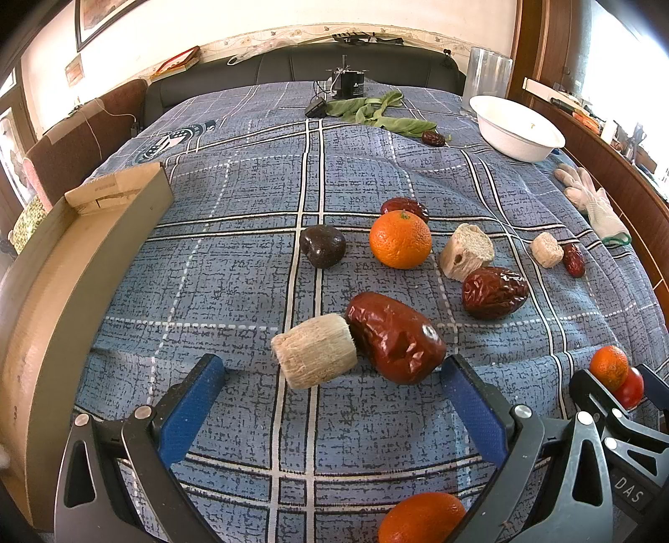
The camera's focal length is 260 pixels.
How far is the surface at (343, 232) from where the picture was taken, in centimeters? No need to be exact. 16 cm
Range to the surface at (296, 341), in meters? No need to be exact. 0.09 m
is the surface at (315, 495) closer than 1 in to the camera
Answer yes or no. No
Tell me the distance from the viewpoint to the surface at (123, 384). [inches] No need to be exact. 4 in
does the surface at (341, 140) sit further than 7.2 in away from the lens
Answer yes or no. Yes
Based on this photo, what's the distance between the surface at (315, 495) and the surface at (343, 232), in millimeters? 146 mm
